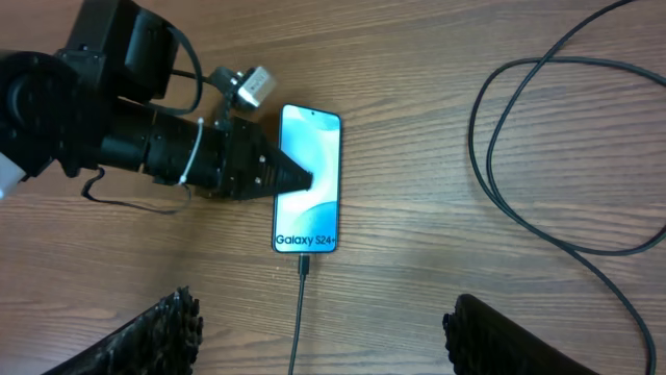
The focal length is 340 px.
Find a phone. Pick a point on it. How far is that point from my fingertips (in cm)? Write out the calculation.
Where the fingertips would meet: pixel (329, 310), depth ≈ 9.5 cm
Phone: pixel (310, 126), depth ≈ 39.5 cm
Ahead = object depth - fingertip depth = 39.5 - 9.5 = 30.0 cm
Right of the fingertips ≈ -2.2 cm
Down from the fingertips ≈ -10.5 cm
Straight-line distance = √(ahead² + right² + down²) = √(30.0² + (-2.2)² + (-10.5)²) = 31.9 cm
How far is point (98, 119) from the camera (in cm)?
23.4
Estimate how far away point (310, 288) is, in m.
0.395
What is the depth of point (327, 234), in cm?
38.5
